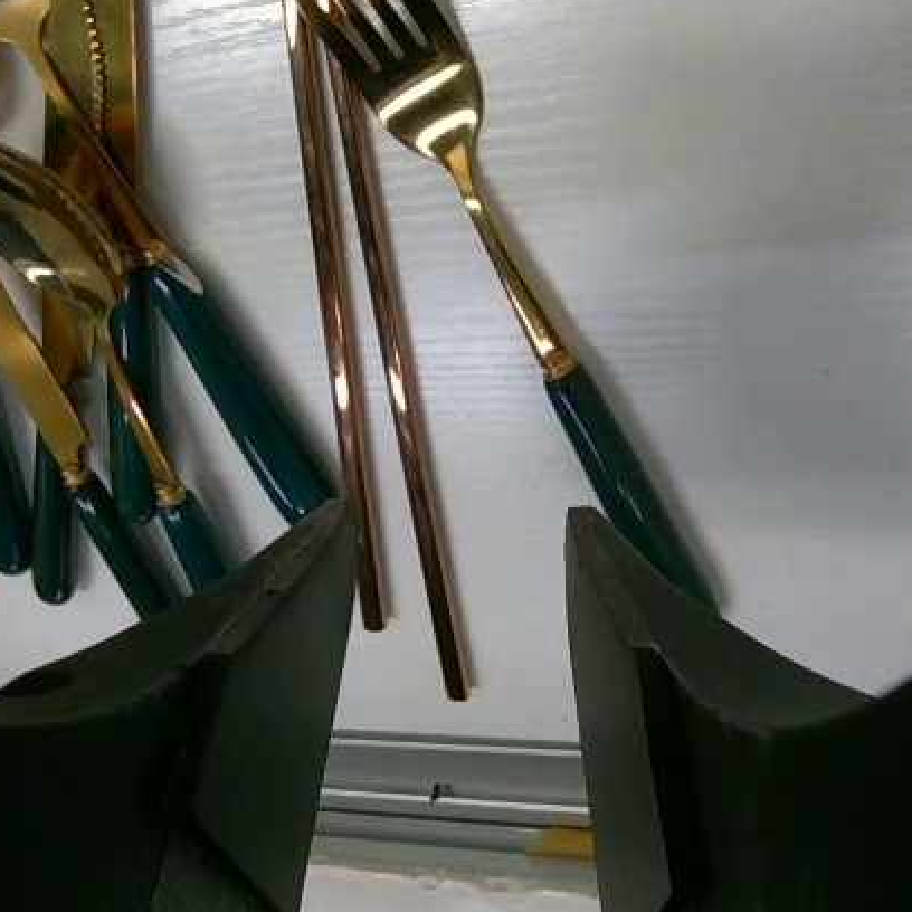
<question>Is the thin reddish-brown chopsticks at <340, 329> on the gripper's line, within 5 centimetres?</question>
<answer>yes</answer>
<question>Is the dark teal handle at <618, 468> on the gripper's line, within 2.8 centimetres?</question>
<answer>no</answer>
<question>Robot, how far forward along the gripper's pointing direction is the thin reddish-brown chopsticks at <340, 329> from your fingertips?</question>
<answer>about 0.069 metres</answer>
